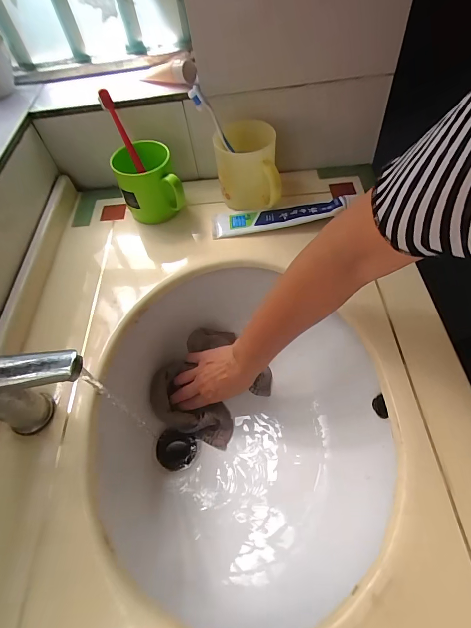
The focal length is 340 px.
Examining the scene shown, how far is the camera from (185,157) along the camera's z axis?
1.797 ft

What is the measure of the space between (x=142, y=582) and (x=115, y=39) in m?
0.745

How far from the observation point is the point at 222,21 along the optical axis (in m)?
0.456

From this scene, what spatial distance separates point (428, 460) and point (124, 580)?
0.292 m

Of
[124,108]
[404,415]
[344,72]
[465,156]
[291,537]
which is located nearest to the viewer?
[465,156]

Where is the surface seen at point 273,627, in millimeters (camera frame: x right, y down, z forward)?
(37, 312, 339)

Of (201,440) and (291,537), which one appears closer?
(291,537)

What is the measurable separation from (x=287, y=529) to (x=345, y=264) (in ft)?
1.078

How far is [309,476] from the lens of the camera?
17.71 inches

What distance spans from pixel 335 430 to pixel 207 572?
0.231 meters

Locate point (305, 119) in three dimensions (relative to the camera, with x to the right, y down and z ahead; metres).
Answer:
(0.109, -0.303, 0.532)

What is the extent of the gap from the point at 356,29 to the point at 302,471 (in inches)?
28.64

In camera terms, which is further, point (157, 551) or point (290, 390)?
point (290, 390)

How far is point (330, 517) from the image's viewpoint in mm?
411

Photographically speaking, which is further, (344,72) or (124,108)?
(344,72)

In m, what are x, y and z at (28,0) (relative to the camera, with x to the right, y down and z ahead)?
(-0.290, -0.439, 0.476)

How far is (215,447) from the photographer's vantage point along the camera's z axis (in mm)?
509

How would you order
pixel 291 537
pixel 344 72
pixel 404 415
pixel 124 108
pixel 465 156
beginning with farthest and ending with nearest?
pixel 344 72 → pixel 124 108 → pixel 291 537 → pixel 404 415 → pixel 465 156

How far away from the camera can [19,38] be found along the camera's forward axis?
1.690 ft

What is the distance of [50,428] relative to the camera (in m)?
0.375

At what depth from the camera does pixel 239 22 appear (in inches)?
18.39

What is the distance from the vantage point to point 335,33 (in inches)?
22.46

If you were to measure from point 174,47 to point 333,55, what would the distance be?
0.296 metres
